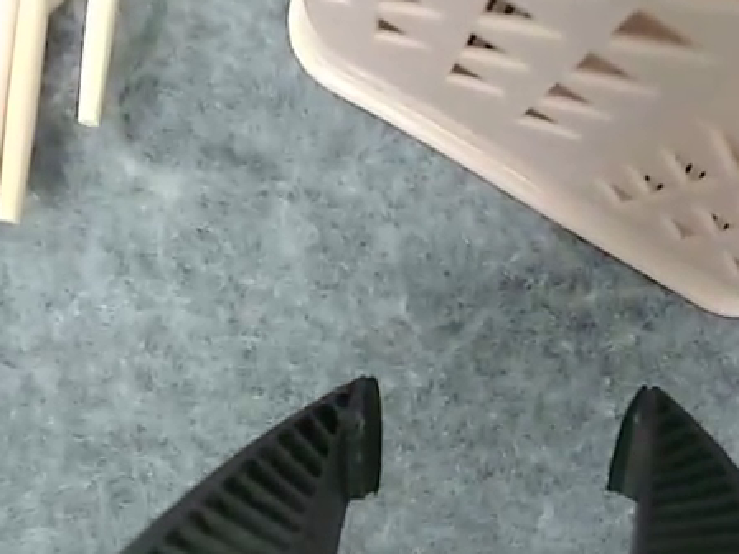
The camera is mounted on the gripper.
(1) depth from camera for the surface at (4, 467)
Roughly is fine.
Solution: ~18 cm
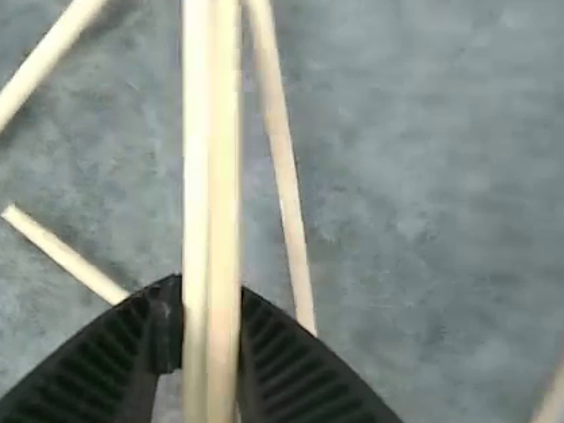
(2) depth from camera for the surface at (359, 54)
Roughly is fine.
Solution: ~16 cm
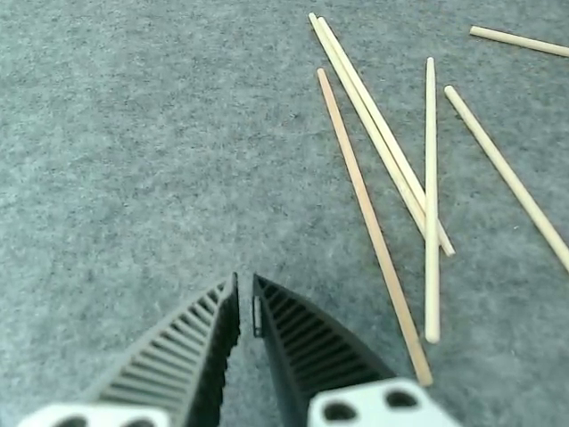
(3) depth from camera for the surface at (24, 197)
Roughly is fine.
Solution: ~21 cm
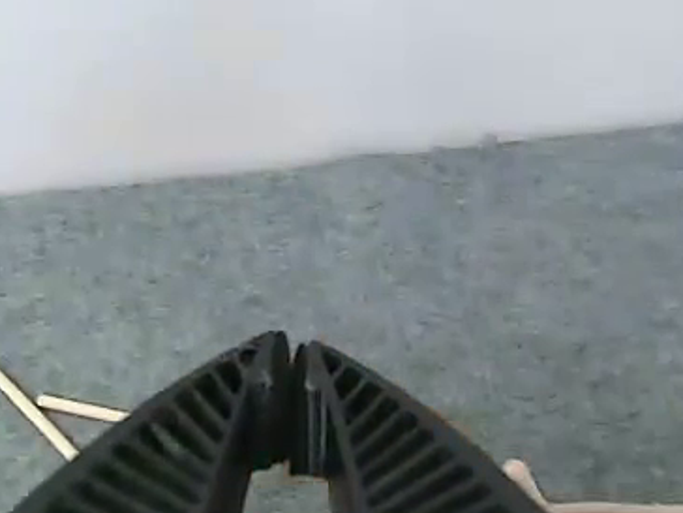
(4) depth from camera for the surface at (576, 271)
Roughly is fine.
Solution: ~45 cm
